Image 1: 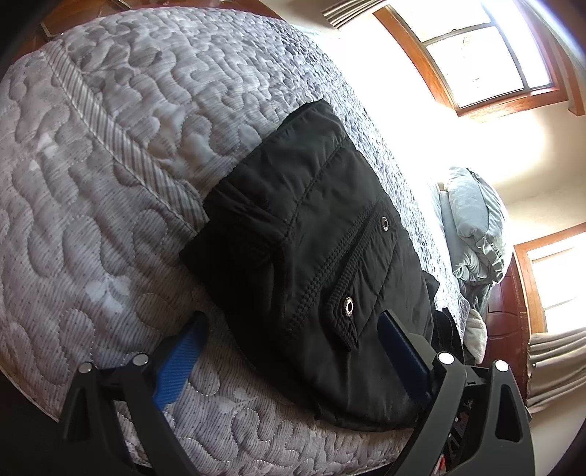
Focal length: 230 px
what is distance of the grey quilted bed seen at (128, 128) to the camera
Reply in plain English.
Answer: Somewhere near 89 mm.
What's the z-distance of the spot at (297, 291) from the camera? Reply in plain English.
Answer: Estimated at 107 mm.
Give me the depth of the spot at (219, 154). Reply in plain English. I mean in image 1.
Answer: Its depth is about 126 mm.
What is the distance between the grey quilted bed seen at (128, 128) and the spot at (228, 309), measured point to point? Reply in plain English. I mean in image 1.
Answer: Approximately 119 mm.
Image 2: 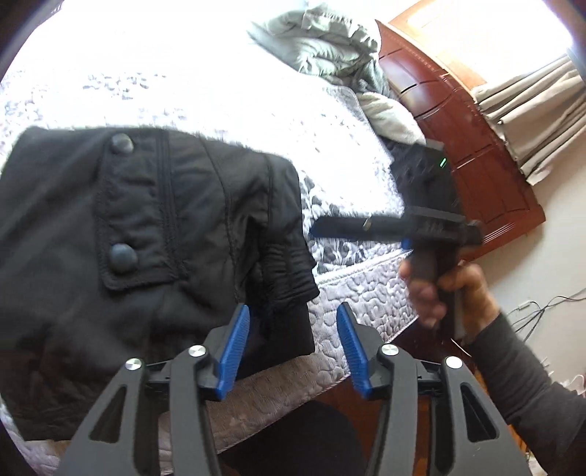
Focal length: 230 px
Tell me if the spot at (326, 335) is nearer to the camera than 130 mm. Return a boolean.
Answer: false
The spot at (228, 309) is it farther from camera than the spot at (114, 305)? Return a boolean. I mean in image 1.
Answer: true
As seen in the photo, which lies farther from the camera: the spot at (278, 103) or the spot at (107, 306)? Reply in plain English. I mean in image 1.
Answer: The more distant is the spot at (278, 103).
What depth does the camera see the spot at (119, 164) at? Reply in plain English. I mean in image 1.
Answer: 85 mm, roughly.
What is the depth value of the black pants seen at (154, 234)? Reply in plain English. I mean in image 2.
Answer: Roughly 119 mm.
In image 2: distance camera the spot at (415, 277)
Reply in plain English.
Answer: Close to 171 mm.
